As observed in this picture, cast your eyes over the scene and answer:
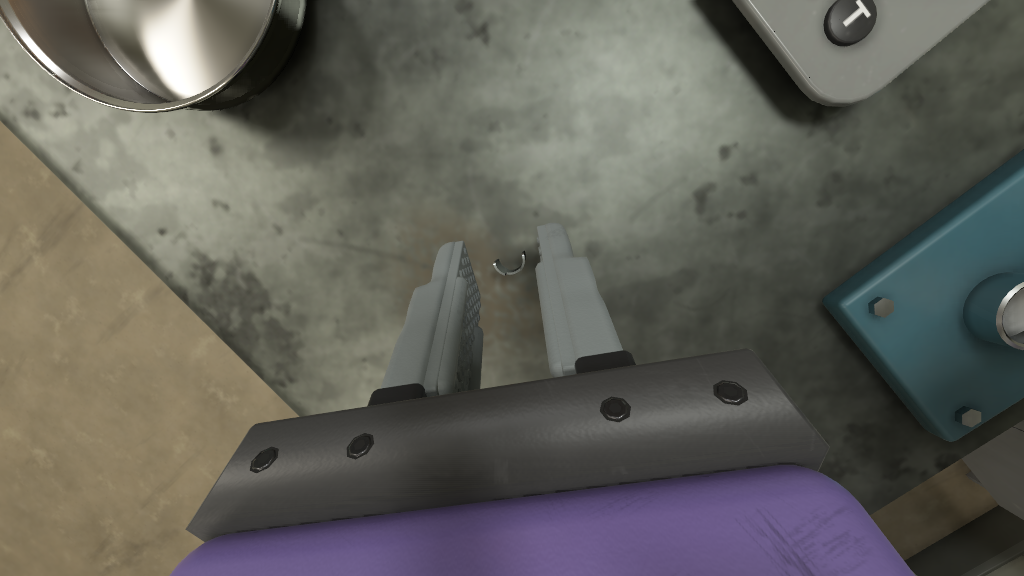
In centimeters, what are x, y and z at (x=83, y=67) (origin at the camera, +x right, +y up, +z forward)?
(-17.8, 9.2, 15.5)

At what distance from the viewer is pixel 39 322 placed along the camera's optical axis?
1.106 meters

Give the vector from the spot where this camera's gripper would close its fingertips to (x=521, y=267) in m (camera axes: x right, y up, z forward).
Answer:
(0.006, -0.001, 0.014)

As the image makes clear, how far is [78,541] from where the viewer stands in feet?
4.051

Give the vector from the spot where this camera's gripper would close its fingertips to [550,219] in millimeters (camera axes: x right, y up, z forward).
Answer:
(21, 23, 29)

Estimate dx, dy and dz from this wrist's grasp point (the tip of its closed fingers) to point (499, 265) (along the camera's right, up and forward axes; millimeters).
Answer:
(-4, 0, 25)

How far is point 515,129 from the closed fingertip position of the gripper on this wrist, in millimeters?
68

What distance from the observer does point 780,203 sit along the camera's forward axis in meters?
0.174

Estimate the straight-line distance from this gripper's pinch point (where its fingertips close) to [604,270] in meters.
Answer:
0.057

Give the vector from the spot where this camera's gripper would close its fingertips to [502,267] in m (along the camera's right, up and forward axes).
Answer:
(-0.003, 0.000, 0.028)

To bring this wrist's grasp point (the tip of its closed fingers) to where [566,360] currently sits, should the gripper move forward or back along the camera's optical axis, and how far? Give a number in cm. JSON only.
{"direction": "back", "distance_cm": 6.9}

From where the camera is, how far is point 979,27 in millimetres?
158

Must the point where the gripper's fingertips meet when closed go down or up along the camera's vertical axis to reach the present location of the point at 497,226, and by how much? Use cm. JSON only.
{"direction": "up", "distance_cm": 2.0}

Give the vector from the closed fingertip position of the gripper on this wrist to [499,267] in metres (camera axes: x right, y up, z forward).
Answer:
(-0.004, -0.001, 0.021)

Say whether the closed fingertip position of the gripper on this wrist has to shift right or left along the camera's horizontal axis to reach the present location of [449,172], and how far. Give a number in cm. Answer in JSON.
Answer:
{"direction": "left", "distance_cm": 2.8}

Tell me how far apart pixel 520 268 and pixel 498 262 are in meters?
0.016

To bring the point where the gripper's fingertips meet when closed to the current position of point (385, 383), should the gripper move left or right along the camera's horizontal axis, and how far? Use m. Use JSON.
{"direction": "left", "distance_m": 0.028}

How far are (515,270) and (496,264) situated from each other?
0.036ft

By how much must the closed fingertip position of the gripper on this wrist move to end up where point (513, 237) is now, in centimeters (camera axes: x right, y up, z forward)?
(0.3, 1.5, 3.1)
